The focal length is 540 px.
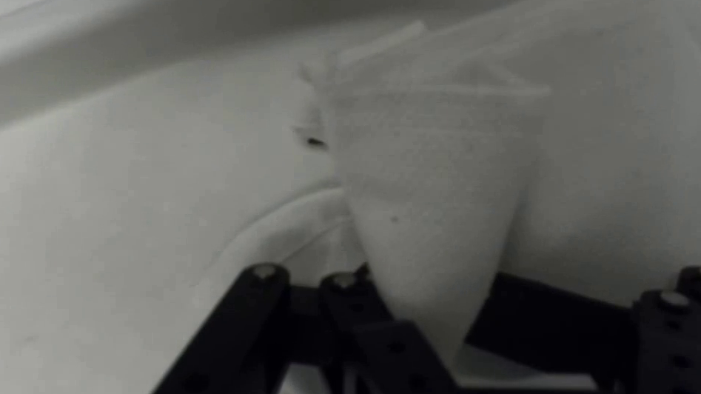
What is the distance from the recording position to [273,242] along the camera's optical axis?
6.26 inches

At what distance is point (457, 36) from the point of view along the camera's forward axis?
15.7 centimetres

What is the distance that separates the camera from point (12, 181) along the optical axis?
0.520ft

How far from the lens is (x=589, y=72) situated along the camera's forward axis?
0.529 ft

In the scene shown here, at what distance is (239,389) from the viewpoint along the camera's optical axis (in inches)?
3.77

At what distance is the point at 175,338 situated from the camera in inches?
6.15

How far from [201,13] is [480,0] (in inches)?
3.61

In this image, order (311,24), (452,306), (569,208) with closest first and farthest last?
(452,306), (569,208), (311,24)

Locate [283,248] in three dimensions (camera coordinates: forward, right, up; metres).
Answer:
(0.158, -0.020, -0.015)

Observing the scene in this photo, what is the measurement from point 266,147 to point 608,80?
103 millimetres

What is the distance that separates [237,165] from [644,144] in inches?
4.74

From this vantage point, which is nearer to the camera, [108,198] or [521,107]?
[521,107]

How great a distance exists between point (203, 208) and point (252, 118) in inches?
1.26

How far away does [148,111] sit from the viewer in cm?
16.6

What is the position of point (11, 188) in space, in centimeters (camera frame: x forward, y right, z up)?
(15.8, -10.1, 0.3)

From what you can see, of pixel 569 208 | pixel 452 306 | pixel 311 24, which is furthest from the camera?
pixel 311 24

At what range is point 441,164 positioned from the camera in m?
0.137

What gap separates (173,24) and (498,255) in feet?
0.391

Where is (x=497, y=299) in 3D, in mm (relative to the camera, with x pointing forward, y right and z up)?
(136, 37, -25)

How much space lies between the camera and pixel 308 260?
0.517 ft

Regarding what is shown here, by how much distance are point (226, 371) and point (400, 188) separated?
2.54 inches

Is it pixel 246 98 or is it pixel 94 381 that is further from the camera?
pixel 246 98
